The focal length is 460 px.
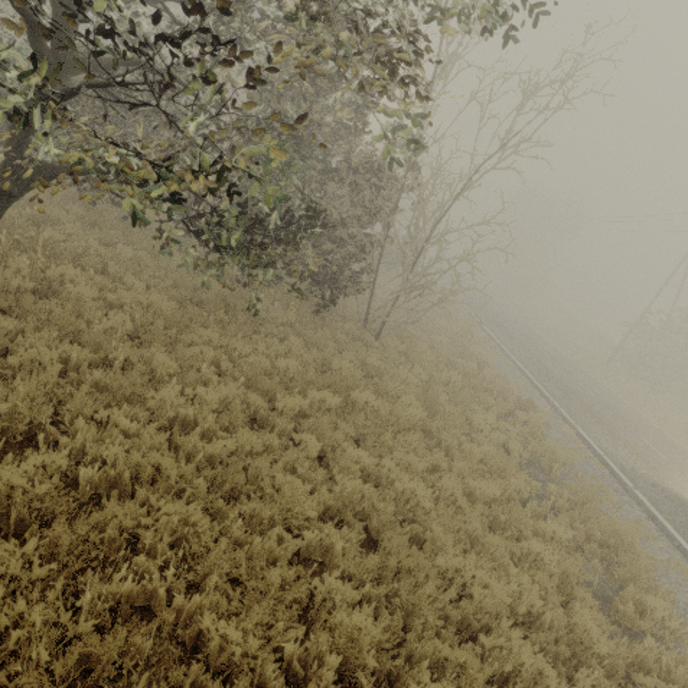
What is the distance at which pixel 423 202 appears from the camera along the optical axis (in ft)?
42.7

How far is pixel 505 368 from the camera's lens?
1891 cm

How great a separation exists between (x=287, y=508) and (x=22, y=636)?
2857mm

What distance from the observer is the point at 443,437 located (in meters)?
9.66

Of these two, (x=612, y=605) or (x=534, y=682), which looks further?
(x=612, y=605)

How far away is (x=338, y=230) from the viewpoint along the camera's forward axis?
1255 centimetres

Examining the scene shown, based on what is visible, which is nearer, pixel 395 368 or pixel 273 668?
pixel 273 668

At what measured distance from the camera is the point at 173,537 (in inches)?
188

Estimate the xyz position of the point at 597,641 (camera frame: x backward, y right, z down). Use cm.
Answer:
(-589, 317, 368)

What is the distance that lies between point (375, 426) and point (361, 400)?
0.57 metres

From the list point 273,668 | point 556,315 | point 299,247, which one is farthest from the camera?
point 556,315

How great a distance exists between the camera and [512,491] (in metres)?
8.89

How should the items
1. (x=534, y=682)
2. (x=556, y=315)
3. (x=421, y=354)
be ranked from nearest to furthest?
(x=534, y=682) < (x=421, y=354) < (x=556, y=315)

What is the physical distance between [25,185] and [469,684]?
8641 mm

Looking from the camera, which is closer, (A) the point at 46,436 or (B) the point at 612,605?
(A) the point at 46,436

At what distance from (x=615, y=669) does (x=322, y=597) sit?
3.82m

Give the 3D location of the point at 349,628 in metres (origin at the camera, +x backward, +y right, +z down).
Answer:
(-4.37, 0.06, 2.59)

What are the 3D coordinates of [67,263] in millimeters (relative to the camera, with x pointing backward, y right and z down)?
(-8902, -5316, -1569)

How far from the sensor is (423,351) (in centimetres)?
1391

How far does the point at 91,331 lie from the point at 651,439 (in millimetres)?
18974

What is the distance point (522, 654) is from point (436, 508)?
2.29m

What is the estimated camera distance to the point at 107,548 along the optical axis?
178 inches

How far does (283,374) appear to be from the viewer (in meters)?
9.29
